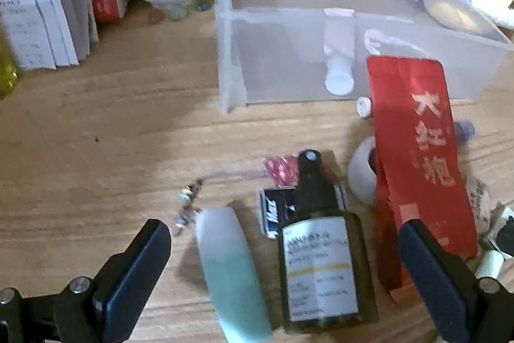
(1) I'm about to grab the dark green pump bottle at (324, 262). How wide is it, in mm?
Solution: Maybe 37 mm.
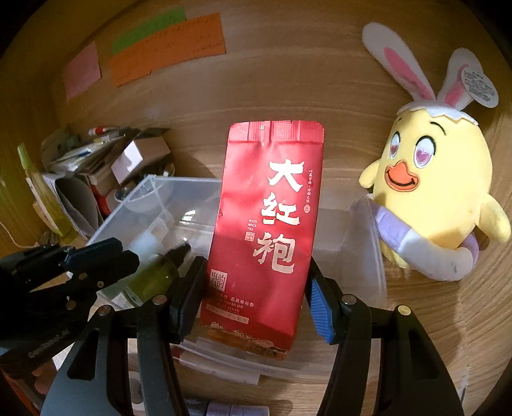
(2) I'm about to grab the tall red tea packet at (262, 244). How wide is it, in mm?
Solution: Maybe 52 mm.
